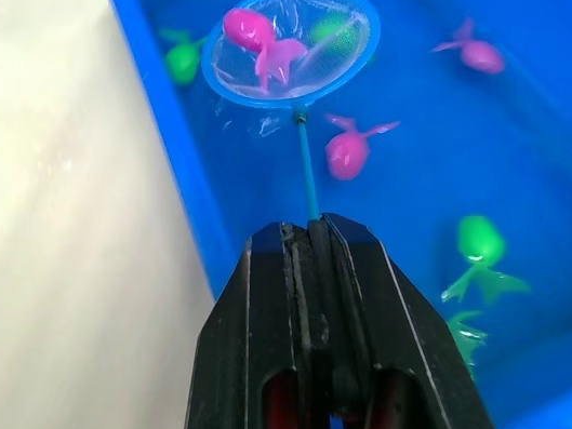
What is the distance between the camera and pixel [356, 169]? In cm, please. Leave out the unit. 18.7
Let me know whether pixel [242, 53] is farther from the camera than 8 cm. Yes
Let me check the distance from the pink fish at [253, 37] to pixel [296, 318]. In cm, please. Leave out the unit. 14.1
